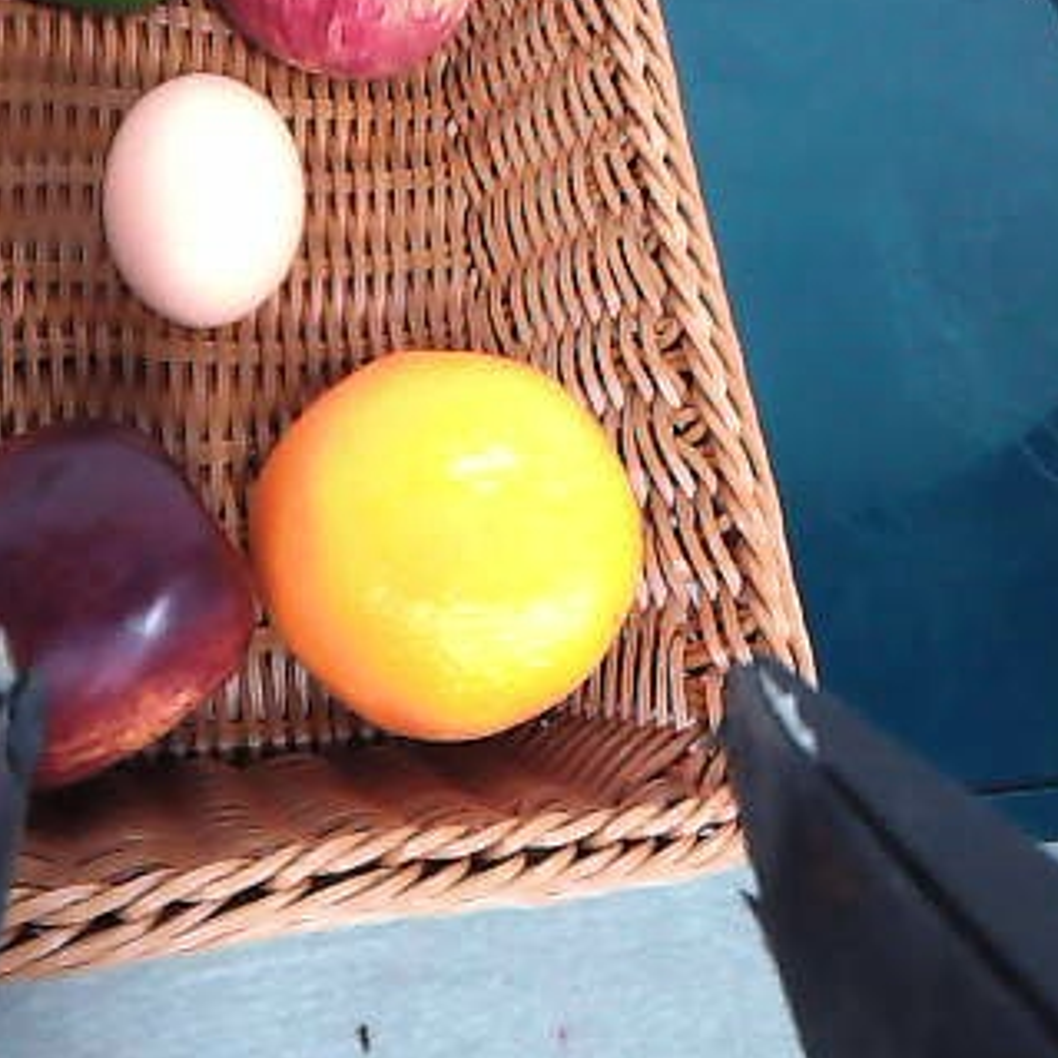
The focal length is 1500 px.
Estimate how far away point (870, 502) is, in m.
0.388
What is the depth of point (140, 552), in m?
0.260
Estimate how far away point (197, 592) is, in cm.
26.4
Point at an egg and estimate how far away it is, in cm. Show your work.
Location: (203, 167)
Endpoints: (203, 74), (203, 326)
Apparent span = 326 − 74 = 252 px
Physical span ≈ 5.6 cm
Distance from the camera = focal length × physical span / apparent span = 1500 × 5.6 / 252 = 33.3 cm
